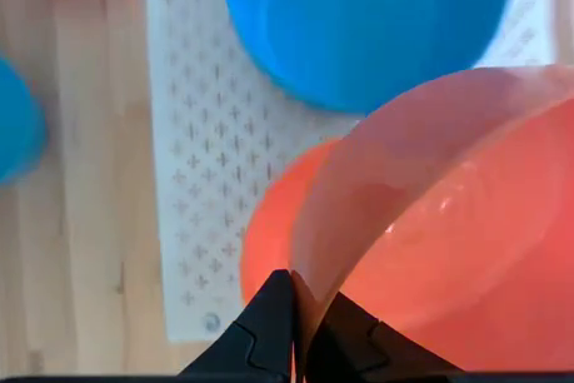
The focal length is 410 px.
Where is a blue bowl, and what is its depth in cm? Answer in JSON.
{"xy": [347, 50], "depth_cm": 20.7}
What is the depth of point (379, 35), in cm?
20.5
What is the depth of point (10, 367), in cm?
35.1
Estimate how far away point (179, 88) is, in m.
0.22
